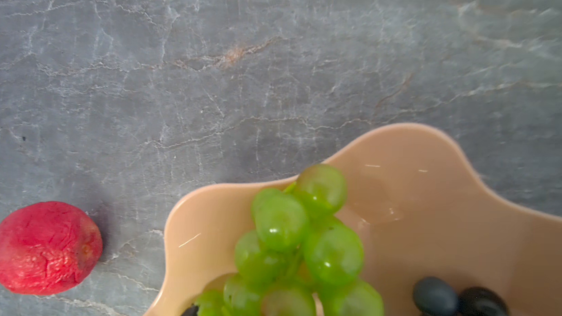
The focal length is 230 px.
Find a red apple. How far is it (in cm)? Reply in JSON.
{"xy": [44, 250], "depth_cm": 14.3}
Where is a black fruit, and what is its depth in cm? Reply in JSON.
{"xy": [434, 295], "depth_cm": 11.1}
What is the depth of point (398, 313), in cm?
13.2
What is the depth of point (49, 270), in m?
0.14
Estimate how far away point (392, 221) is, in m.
0.12
